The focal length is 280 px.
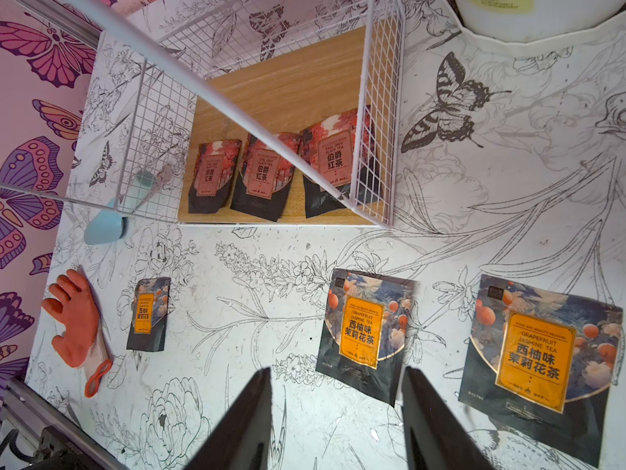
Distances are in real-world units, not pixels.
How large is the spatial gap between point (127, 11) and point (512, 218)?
0.82 meters

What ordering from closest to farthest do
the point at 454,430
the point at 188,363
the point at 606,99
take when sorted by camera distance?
the point at 454,430 < the point at 606,99 < the point at 188,363

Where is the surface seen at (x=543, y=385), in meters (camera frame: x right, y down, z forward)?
(0.152, 0.092, 0.175)

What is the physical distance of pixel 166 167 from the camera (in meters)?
0.45

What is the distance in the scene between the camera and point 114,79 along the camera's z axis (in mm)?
594

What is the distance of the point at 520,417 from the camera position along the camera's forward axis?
0.18 m

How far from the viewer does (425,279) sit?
0.23 meters

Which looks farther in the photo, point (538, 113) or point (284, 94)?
point (284, 94)

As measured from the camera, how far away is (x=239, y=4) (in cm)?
41.2

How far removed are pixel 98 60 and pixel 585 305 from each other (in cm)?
90.3

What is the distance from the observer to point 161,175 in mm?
458

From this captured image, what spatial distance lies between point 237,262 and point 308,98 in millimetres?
194

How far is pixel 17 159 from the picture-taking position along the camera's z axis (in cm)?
62.7

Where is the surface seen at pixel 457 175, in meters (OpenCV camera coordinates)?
(0.121, -0.046, 0.223)

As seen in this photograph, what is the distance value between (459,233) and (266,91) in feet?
0.88

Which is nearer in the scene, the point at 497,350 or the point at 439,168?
the point at 497,350

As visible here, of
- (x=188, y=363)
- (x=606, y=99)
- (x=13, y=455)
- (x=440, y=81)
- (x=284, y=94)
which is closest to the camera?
(x=606, y=99)

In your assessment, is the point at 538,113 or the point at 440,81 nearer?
the point at 538,113

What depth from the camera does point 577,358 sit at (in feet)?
0.55

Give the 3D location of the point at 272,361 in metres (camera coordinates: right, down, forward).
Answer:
(-0.041, 0.122, 0.299)

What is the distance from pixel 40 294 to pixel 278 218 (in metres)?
0.68

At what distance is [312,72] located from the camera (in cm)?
30.7

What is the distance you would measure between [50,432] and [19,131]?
54.6 centimetres
